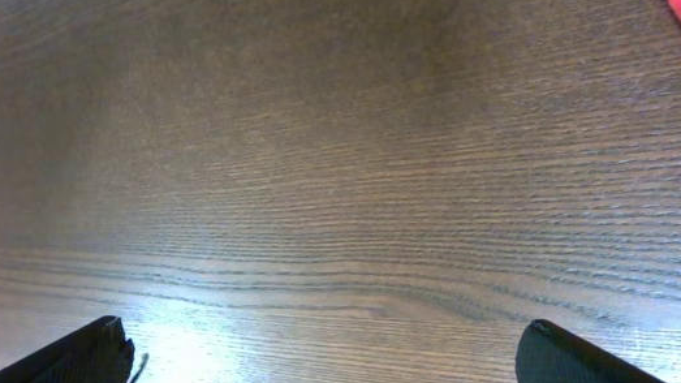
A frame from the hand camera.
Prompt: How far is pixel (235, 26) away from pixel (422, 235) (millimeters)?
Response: 140 millimeters.

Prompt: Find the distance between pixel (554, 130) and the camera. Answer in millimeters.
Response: 167 millimeters.

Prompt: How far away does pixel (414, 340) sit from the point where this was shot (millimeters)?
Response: 204 millimeters.

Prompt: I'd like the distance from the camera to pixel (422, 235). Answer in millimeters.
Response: 194 millimeters.

